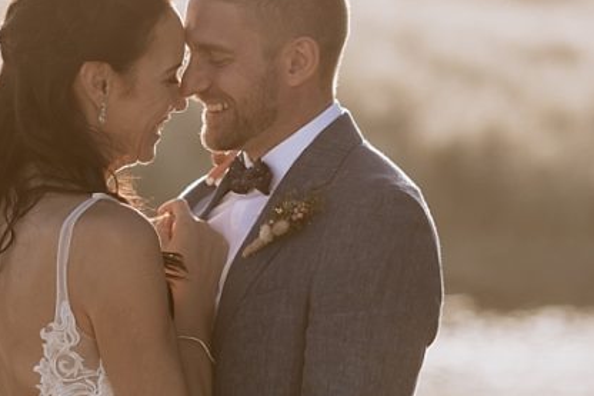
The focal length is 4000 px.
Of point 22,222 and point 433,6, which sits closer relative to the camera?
point 22,222

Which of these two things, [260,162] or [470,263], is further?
[470,263]

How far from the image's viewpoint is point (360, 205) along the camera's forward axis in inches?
280

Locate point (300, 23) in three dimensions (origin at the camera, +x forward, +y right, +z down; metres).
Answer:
(7.56, 0.01, -0.33)

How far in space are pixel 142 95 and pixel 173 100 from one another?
0.17 meters

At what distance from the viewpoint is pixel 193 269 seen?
7282mm

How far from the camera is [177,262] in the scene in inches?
285

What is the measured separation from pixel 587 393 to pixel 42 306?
745 inches

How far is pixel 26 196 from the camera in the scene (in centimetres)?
716

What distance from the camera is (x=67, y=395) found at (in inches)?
283

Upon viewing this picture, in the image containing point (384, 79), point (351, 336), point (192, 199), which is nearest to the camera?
point (351, 336)

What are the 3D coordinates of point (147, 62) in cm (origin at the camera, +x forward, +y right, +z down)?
(733, -27, -25)

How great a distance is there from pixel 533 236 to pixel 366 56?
877 cm

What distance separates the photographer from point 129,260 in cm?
697

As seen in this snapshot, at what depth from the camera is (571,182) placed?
146 ft

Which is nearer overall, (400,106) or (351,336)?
(351,336)

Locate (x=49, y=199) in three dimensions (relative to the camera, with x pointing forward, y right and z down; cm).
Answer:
(714, -44, 0)

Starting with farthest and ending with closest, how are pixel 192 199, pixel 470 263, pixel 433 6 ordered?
pixel 433 6 → pixel 470 263 → pixel 192 199

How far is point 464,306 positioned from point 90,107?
2783 cm

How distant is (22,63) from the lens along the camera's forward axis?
7.24 m

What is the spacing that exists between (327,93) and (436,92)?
1573 inches

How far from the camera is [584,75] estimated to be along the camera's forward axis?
53.1m

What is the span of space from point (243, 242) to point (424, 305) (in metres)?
0.54
